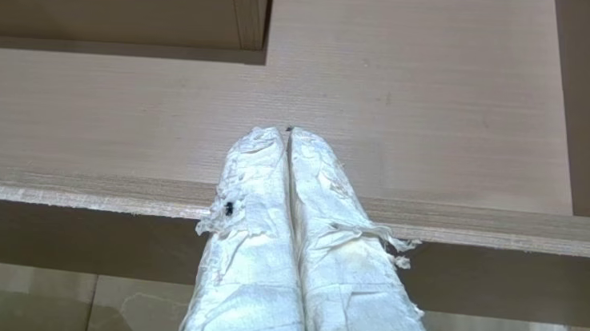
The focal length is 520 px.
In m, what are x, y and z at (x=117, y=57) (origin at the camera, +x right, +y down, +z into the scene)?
(-0.154, -0.092, 0.437)

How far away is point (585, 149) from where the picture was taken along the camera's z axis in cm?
40.3

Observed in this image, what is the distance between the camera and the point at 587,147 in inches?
15.79

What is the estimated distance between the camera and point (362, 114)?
42.6 cm

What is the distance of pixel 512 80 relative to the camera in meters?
0.44

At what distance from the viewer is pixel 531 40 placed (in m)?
0.46

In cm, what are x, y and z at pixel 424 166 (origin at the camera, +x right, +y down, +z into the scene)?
(9.7, 0.1, 41.1)

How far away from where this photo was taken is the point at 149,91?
42.6 cm

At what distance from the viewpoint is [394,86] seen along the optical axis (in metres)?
0.44

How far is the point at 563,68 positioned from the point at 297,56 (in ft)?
0.70

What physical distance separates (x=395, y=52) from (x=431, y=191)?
123 mm

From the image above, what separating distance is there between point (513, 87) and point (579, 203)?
102 mm

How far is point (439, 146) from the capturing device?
1.370ft

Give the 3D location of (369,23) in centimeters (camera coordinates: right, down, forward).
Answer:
(6.1, -12.1, 45.9)

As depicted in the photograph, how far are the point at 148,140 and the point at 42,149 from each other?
0.09m

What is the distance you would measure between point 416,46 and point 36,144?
324 mm

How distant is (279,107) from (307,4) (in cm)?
10.5

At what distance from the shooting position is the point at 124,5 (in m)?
0.39
